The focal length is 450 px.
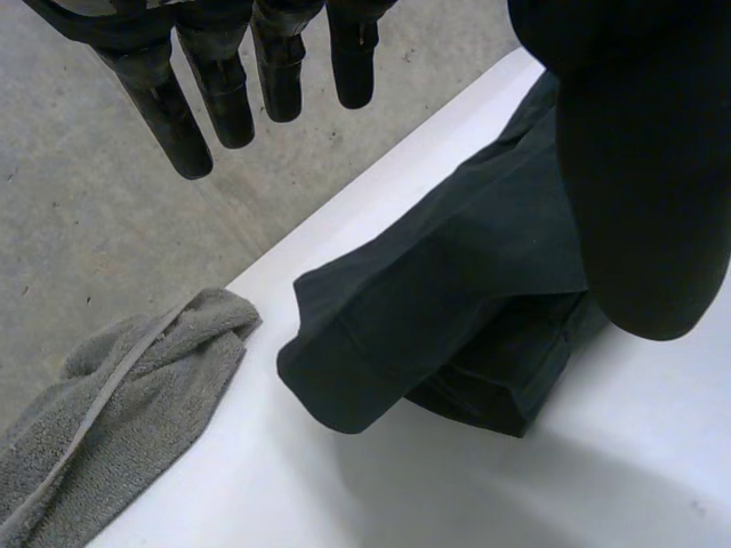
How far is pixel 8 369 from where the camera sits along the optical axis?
532mm

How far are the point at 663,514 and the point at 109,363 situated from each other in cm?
33.3

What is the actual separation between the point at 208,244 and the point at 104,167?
15.9cm

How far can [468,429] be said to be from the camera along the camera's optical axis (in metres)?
0.193

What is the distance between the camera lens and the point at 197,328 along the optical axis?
36.5 centimetres

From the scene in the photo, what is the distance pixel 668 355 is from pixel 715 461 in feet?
0.147

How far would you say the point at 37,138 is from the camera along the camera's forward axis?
1.721 ft

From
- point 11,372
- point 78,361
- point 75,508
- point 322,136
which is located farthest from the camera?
point 322,136

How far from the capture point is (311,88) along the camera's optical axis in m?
0.688

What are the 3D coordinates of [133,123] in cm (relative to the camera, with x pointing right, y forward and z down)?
(-30.1, 57.3, -19.9)

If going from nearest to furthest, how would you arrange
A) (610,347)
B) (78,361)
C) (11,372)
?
(610,347), (78,361), (11,372)

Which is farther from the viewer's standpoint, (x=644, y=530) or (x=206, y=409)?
(x=206, y=409)

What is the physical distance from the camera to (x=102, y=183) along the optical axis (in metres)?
0.563

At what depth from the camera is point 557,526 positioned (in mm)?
142

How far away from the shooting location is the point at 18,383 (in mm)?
538

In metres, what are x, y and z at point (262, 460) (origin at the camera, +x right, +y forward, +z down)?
(-0.060, 0.255, 0.105)

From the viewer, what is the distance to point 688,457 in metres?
0.136

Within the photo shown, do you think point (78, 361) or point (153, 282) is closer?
point (78, 361)

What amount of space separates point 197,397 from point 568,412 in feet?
0.844

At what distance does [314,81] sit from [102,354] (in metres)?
0.490

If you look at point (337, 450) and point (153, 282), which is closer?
point (337, 450)

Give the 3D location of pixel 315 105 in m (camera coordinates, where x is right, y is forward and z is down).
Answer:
(-0.079, 0.695, -0.268)

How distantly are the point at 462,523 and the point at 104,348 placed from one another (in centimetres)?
40.1
